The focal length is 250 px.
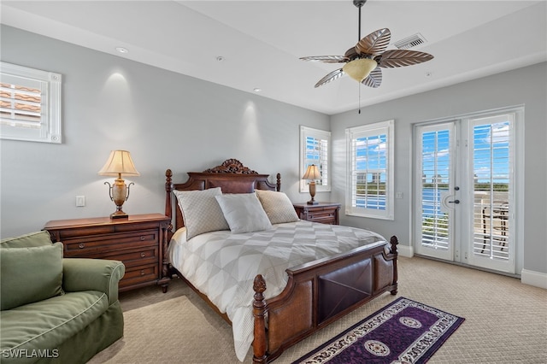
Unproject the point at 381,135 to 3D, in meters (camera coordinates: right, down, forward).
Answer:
(2.05, -0.88, 4.76)

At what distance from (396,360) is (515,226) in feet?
9.52

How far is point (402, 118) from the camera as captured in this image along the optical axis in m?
4.48

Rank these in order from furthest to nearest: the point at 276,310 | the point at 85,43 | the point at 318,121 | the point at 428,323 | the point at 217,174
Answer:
the point at 318,121, the point at 217,174, the point at 85,43, the point at 428,323, the point at 276,310

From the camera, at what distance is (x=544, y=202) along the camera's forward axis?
3.14 m

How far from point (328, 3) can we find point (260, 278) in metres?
2.65

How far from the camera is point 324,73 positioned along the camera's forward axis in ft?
13.4

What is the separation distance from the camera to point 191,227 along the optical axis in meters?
2.79

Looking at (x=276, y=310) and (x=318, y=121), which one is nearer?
(x=276, y=310)

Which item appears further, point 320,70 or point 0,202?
point 320,70

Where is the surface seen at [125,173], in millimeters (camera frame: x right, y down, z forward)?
(-1610, -97, 2727)

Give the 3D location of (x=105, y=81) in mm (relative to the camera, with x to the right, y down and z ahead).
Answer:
(-1978, -1183, 2959)

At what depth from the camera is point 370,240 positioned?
8.77ft

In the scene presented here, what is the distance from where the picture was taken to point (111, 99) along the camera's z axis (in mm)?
2996

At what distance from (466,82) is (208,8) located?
3778 millimetres

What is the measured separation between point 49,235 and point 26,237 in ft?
0.84

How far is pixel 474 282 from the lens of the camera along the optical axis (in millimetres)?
3293

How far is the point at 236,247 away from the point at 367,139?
3.81 metres

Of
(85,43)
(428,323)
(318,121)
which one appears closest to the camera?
(428,323)

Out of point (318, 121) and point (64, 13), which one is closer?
point (64, 13)

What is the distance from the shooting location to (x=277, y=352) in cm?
180

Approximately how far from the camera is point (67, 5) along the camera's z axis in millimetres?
2305

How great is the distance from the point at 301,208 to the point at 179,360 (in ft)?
9.52
